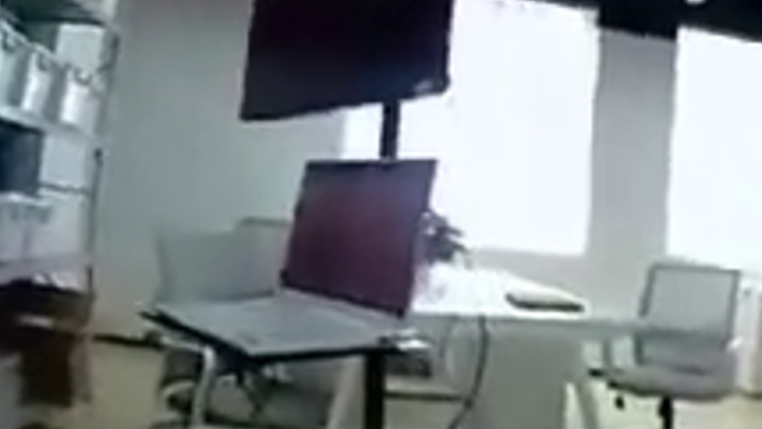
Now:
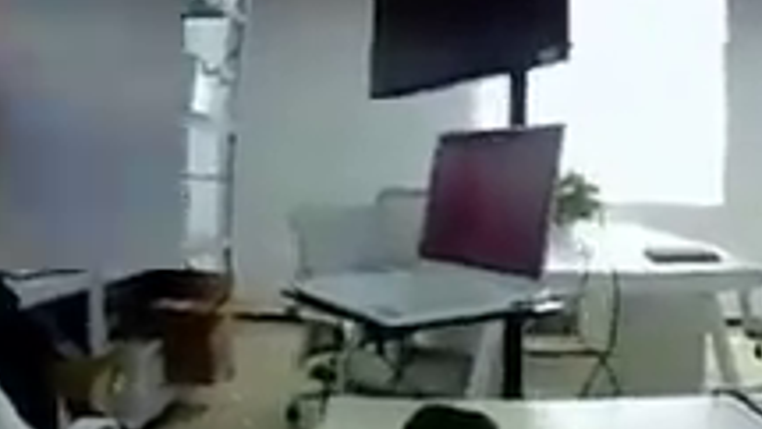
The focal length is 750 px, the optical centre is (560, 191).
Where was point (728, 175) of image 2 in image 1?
[591, 226]
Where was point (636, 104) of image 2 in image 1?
[502, 148]
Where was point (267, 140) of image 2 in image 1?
[132, 157]
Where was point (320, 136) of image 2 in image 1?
[185, 157]
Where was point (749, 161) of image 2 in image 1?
[613, 213]
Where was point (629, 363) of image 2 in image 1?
[490, 409]
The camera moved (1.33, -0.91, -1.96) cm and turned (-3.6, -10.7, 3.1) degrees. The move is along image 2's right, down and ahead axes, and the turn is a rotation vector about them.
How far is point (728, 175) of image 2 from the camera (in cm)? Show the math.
In image 1: (591, 226)
Lens distortion: small
Without the rotation = (591, 226) rotated by (3.6, 10.7, -3.1) degrees = (735, 173)
Parallax in x = 735 - 728 = 7 px, too small to triangulate
Depth by eye ≈ 501.8 cm
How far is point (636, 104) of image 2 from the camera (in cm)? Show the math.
In image 1: (502, 148)
Lens distortion: small
Without the rotation = (502, 148) rotated by (3.6, 10.7, -3.1) degrees = (639, 100)
Parallax in y = 100 - 104 = -4 px, too small to triangulate
Depth by eye ≈ 491.8 cm
